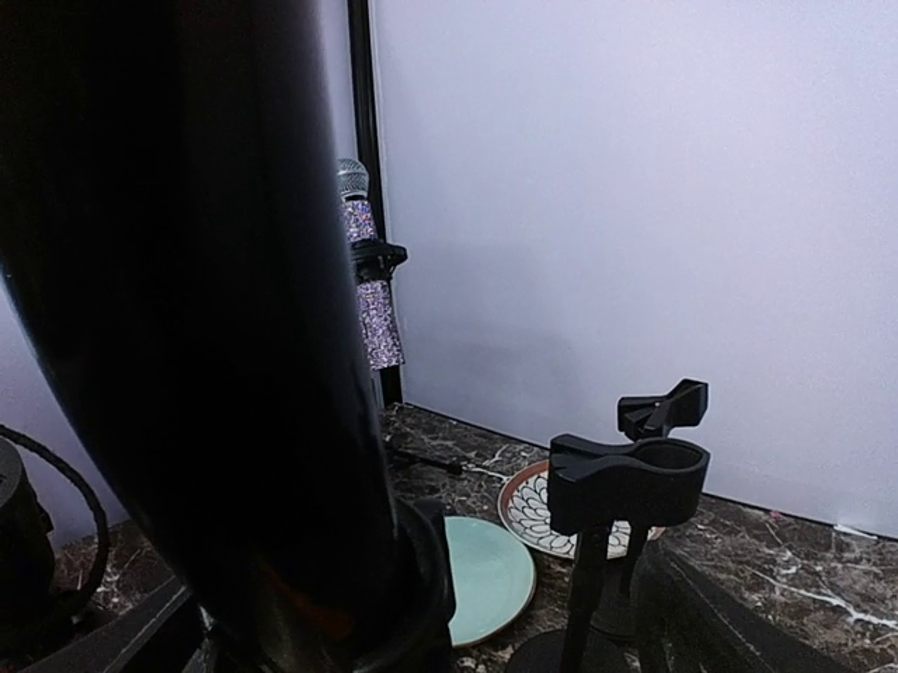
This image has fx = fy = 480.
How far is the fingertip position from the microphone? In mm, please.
419

